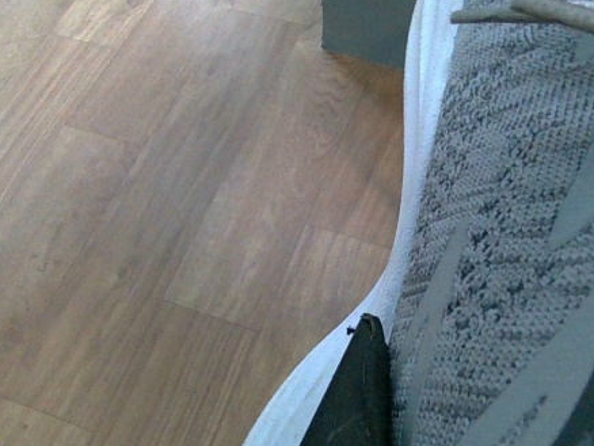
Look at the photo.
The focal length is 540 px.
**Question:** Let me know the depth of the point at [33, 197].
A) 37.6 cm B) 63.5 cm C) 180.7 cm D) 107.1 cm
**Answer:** B) 63.5 cm

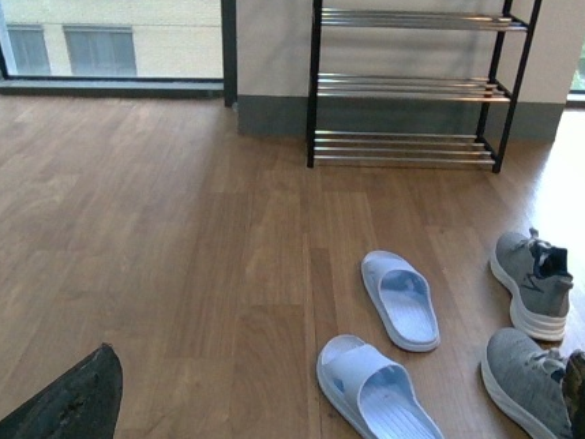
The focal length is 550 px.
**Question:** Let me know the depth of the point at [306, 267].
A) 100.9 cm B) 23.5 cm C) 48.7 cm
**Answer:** A) 100.9 cm

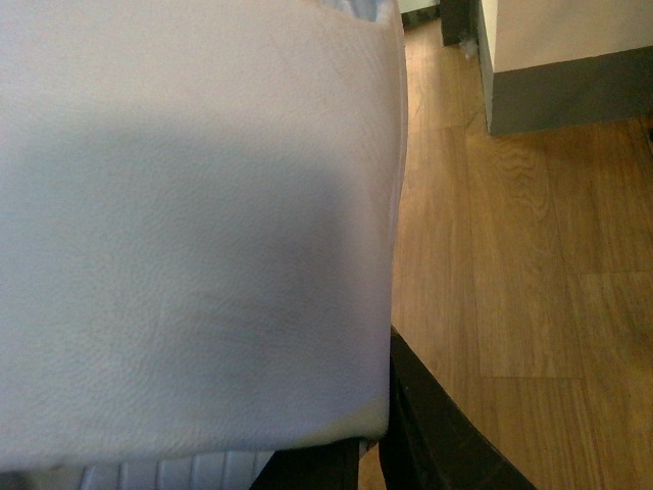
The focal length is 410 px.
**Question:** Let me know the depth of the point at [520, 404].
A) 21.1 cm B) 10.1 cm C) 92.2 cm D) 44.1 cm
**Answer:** D) 44.1 cm

